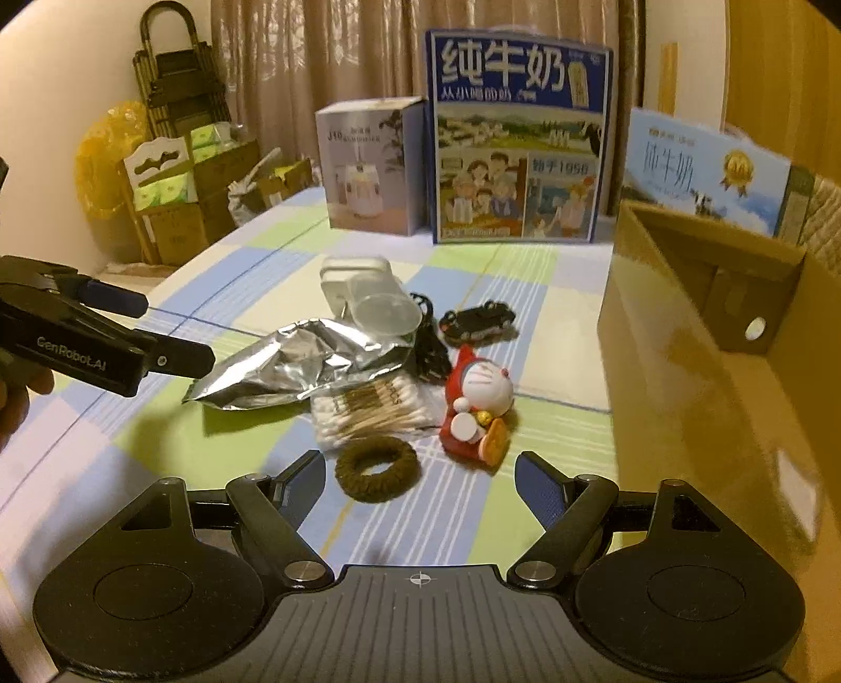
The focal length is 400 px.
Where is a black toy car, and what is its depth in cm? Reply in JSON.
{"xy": [492, 319], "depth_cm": 33.0}
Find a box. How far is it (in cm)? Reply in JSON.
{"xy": [722, 406], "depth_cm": 10.4}
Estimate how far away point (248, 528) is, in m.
0.07
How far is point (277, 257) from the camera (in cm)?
49.3
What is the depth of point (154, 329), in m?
0.38
